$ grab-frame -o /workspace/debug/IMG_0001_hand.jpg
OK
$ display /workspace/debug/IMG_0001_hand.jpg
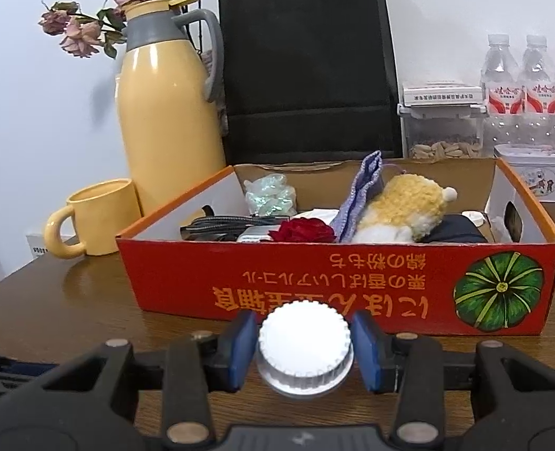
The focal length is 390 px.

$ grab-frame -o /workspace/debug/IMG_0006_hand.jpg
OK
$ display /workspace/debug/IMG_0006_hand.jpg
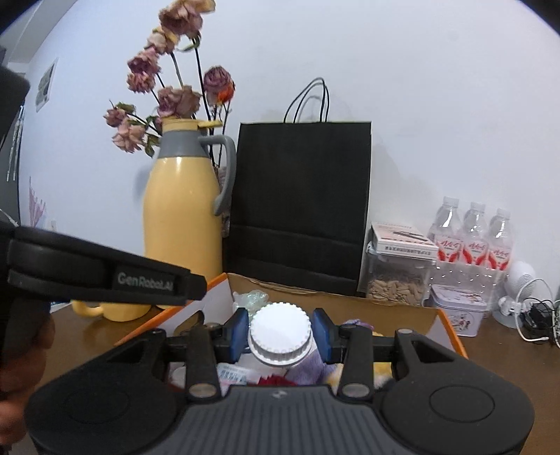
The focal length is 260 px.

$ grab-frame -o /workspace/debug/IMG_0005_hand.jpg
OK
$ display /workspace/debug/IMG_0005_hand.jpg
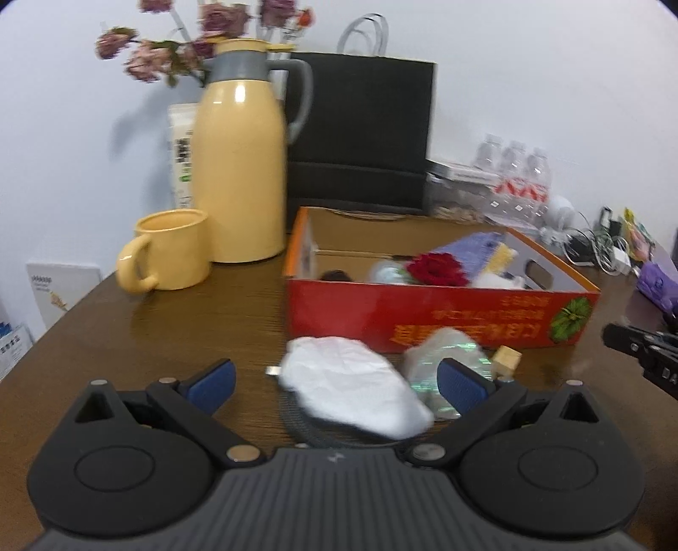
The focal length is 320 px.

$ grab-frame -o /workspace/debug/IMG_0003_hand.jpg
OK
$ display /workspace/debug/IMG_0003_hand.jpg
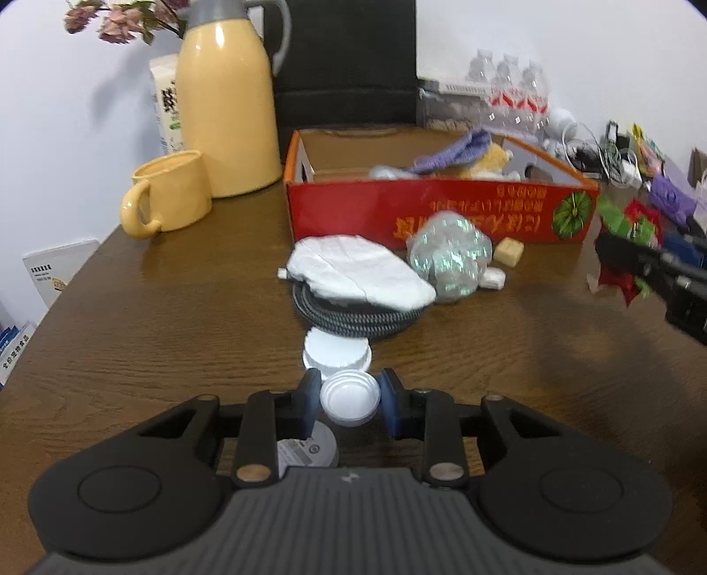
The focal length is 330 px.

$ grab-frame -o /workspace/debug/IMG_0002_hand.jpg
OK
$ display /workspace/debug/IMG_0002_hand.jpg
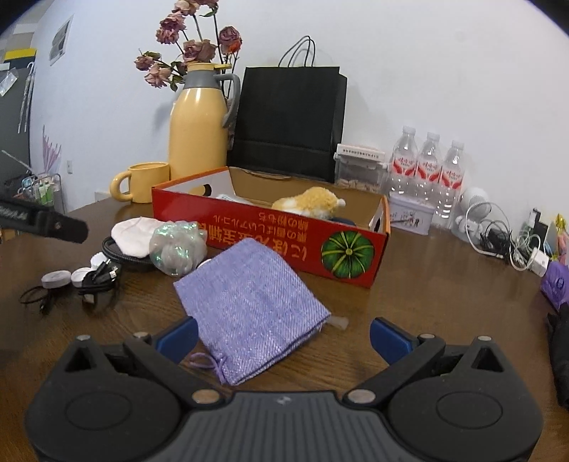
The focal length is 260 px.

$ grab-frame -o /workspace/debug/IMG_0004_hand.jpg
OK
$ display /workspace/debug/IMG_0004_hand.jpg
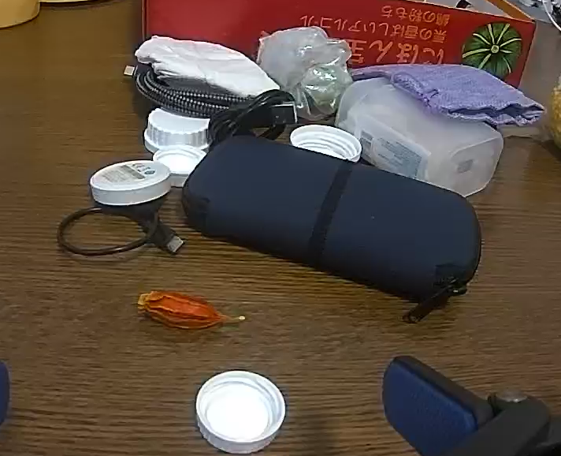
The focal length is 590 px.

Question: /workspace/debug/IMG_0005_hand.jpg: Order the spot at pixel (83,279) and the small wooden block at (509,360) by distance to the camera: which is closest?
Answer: It looks like the small wooden block at (509,360) is nearer.

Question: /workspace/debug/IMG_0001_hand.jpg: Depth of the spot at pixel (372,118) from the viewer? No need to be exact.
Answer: Roughly 0.50 m.

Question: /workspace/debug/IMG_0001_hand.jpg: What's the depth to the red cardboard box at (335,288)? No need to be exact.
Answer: It's 0.25 m away.

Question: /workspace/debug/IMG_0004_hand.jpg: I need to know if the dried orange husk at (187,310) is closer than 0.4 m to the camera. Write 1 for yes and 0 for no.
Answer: 1

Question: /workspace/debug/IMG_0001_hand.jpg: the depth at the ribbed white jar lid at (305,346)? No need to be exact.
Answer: Roughly 0.13 m from the viewpoint.

